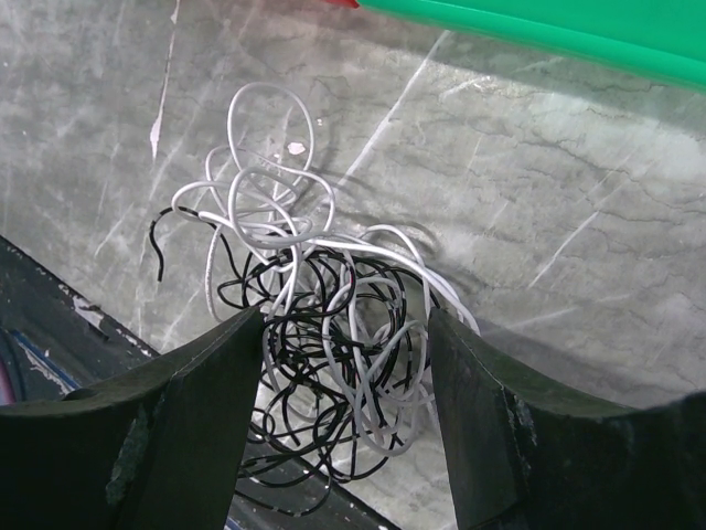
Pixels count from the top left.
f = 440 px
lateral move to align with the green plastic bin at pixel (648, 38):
0.066m right.
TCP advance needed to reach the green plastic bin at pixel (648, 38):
0.014m.
